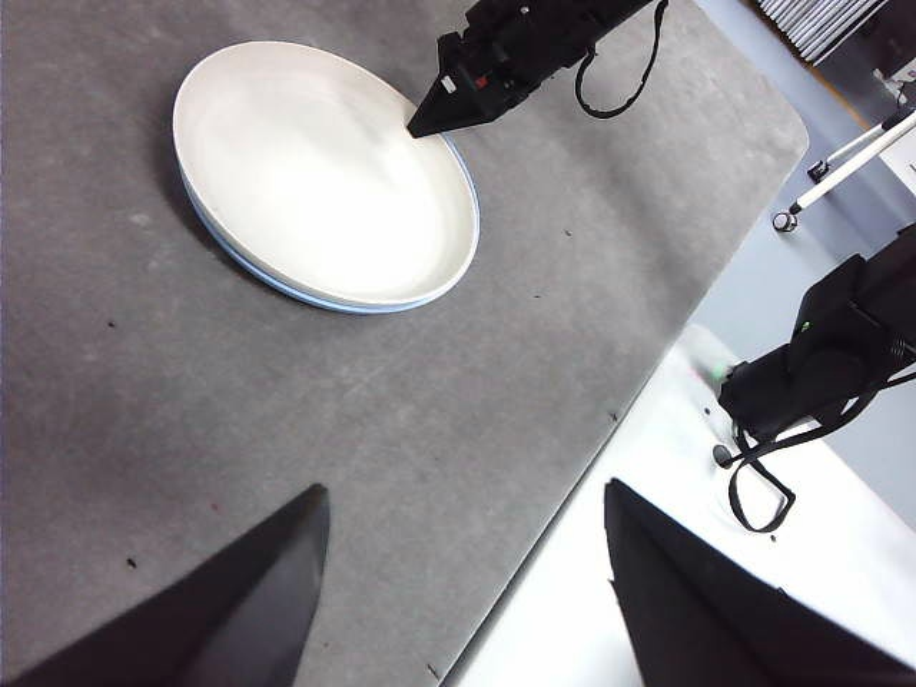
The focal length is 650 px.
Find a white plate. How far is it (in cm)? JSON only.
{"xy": [322, 172], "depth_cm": 44.6}
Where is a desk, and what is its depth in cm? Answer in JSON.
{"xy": [431, 431], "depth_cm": 40.4}
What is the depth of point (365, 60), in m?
0.521
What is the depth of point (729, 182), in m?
0.704
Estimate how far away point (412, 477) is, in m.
0.385
